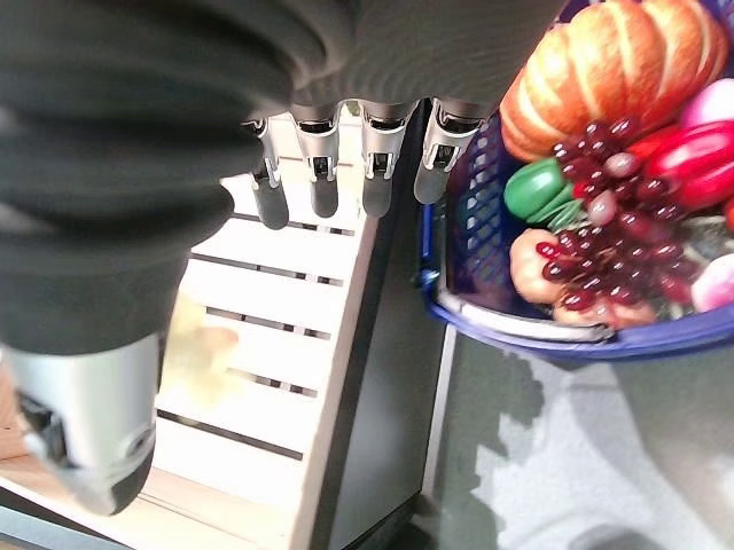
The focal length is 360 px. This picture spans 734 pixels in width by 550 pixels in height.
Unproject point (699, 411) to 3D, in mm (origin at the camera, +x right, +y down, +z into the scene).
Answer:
(453, 153, 474)

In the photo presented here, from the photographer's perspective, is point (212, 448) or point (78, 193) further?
point (212, 448)

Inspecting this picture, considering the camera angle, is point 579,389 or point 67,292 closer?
point 67,292

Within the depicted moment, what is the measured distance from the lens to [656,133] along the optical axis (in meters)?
0.40

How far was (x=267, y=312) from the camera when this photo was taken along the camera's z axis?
1.630 ft

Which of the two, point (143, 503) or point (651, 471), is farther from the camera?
point (651, 471)

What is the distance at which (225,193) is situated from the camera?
66 mm

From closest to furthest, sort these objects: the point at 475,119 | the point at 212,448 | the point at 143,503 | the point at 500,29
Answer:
the point at 500,29
the point at 475,119
the point at 143,503
the point at 212,448

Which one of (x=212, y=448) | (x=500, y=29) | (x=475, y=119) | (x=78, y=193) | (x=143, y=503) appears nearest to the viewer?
(x=78, y=193)

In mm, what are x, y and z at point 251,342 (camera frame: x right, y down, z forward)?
(-134, 65, 493)

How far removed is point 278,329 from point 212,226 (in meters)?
0.44

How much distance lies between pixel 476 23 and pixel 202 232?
0.06m

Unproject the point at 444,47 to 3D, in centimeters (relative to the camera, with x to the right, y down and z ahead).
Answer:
(1.9, -5.0, 7.3)

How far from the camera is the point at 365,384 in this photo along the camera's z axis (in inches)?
14.74

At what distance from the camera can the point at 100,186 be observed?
0.05 m

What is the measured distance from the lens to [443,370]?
73.6cm

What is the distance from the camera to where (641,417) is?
1.700ft

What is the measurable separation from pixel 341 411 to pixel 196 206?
304mm

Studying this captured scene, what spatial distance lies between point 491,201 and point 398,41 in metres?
0.44

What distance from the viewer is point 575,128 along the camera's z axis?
412 mm

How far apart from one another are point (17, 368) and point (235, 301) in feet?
1.50

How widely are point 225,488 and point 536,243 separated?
0.48m

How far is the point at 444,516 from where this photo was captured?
2.205ft
